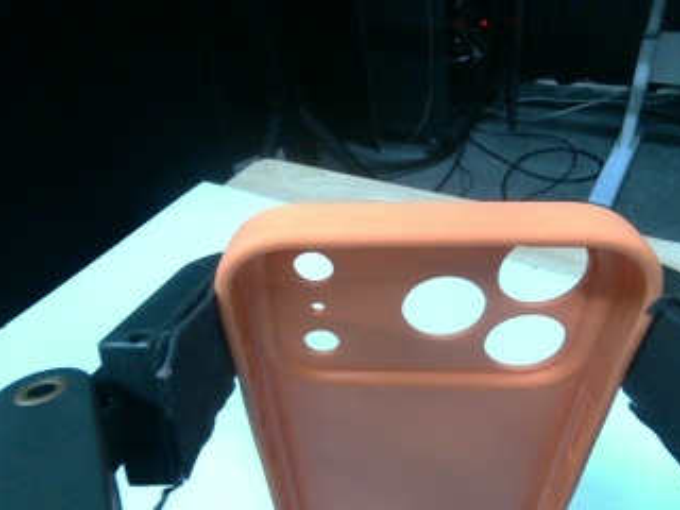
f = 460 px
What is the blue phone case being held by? It's orange, held by black gripper jaws.
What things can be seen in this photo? Phone case, gripper jaws, white surface, cables, metal leg
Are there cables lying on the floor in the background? Yes, dark cables are lying on the floor.
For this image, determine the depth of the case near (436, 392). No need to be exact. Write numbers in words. Four inches
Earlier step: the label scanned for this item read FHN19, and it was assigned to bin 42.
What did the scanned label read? FHN19
